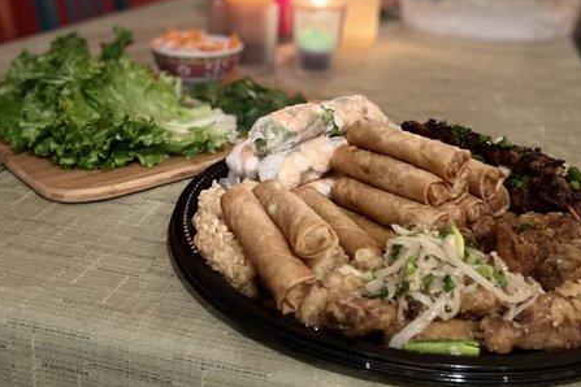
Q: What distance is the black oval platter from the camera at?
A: 641 mm
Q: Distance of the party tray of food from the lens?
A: 717 mm
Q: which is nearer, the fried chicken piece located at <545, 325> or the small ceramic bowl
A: the fried chicken piece
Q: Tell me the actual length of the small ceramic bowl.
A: 109 mm
